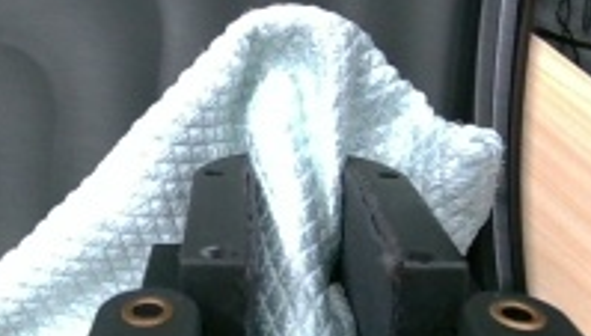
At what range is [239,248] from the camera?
7.9 cm

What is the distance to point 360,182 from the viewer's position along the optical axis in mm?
100

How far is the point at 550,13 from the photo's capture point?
1.38m

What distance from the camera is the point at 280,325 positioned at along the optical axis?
0.09m

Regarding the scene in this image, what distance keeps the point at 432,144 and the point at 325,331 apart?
5.9 cm

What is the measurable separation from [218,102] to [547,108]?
272 mm

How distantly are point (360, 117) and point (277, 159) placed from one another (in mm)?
27

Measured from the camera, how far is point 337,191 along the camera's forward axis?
11.1 centimetres

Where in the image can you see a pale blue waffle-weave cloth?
(256, 176)

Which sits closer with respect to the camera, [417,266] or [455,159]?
[417,266]

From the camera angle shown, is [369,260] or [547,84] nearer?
[369,260]

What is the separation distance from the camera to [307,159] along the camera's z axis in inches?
4.51

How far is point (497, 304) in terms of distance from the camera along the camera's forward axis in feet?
0.25

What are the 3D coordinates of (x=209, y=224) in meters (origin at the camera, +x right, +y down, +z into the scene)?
(-0.011, 0.007, 0.085)

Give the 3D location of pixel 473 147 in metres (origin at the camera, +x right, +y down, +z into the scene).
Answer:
(0.036, -0.004, 0.137)

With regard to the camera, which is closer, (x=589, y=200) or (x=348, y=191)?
(x=348, y=191)

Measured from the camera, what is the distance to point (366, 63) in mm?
132

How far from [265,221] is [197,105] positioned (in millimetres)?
32
